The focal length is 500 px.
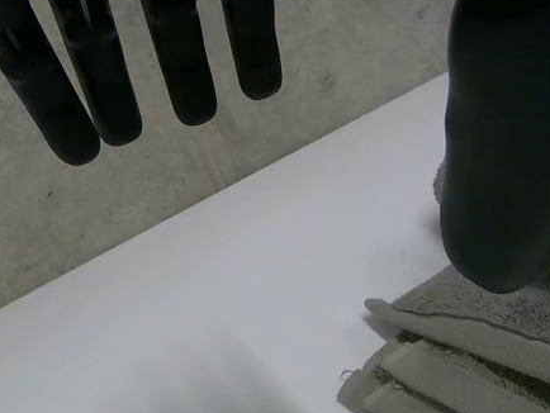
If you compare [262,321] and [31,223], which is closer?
[262,321]

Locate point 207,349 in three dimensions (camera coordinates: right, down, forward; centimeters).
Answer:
(-4.9, 10.2, 35.2)

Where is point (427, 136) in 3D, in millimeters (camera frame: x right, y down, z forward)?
(179, -83, 598)

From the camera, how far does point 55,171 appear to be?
23.63 inches

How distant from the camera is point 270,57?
15.1cm

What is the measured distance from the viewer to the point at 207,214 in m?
0.626

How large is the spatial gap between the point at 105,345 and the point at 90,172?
0.915ft

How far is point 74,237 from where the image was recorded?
624 millimetres

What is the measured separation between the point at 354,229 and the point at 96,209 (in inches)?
13.88

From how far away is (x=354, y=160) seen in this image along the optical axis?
24.10 inches

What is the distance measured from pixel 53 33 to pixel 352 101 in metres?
0.434

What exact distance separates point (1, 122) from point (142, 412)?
417 millimetres

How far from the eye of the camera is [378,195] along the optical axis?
0.494m

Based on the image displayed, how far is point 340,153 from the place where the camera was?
655 mm

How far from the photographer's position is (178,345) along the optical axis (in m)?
0.371

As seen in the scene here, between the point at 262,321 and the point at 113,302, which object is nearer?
the point at 262,321

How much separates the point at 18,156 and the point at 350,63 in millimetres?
487

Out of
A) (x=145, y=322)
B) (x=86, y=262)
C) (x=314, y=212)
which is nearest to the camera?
(x=145, y=322)

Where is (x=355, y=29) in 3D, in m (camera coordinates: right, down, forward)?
(0.120, -0.266, 0.756)

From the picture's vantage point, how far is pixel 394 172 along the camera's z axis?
534 millimetres

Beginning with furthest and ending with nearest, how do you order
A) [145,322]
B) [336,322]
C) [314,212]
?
[314,212], [145,322], [336,322]

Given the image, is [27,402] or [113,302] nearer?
[27,402]

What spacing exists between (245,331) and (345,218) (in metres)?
0.164
